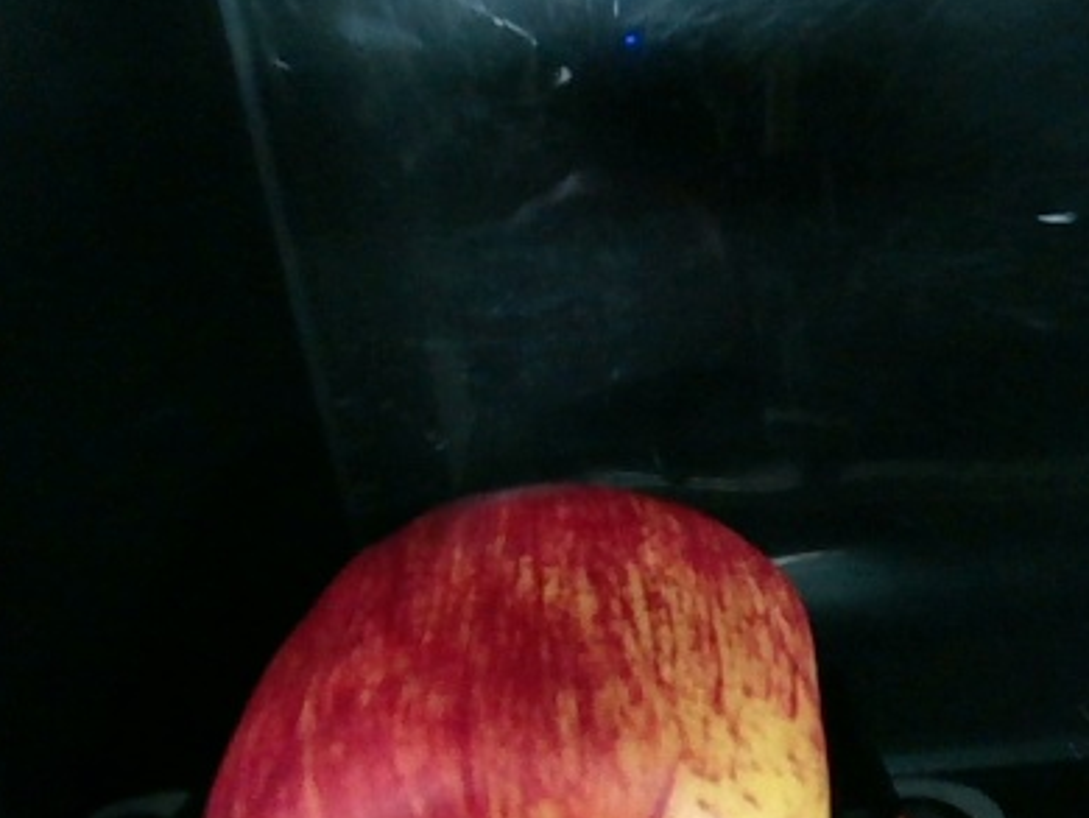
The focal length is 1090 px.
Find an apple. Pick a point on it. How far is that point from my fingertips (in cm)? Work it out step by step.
Where the fingertips would meet: pixel (571, 717), depth ≈ 16.4 cm
Apple: pixel (529, 744), depth ≈ 10.8 cm
Forward = object depth − fingertip depth = 10.8 − 16.4 = -5.6 cm
Right of the fingertips ≈ -0.1 cm
Down from the fingertips ≈ -1.9 cm
Distance = √(forward² + right² + down²) = √((-5.6)² + (-0.1)² + (-1.9)²) = 5.9 cm
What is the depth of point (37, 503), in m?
0.140
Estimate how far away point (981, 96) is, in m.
0.179
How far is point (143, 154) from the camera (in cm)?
16.7
